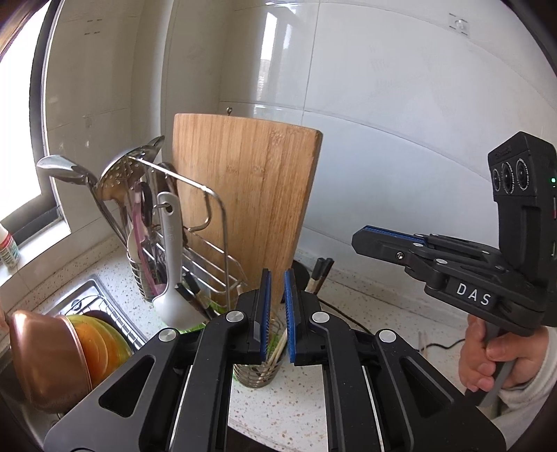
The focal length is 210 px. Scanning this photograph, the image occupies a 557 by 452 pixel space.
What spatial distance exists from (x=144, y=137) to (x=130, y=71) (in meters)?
0.224

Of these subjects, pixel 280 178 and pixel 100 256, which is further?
pixel 100 256

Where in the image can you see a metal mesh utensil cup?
(256, 377)

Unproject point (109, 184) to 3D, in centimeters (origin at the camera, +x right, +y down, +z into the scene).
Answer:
(-19.6, -4.9, 19.6)

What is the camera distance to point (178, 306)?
0.209 metres

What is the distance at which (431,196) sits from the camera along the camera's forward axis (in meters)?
0.384

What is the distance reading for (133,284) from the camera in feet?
1.566

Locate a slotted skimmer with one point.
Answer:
(122,174)

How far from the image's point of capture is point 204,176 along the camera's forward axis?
0.293m

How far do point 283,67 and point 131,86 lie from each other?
428mm

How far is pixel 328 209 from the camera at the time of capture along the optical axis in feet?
1.745

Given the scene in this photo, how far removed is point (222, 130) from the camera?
0.247 m

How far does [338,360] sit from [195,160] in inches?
12.05

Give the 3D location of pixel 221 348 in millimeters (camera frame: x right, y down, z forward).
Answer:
(-18, 41, 63)

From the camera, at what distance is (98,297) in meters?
0.415

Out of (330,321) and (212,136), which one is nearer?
(330,321)

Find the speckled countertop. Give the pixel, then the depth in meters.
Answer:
(299,410), 0.294 meters

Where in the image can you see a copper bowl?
(42,355)

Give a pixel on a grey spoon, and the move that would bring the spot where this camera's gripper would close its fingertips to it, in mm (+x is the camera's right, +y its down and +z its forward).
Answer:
(171, 264), offset (-107, 5, 72)

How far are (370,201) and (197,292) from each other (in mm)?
427

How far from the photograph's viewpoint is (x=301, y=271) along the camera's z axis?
59.8cm

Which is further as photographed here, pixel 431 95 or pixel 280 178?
pixel 431 95

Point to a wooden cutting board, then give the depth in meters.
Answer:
(244, 195), 0.265 meters
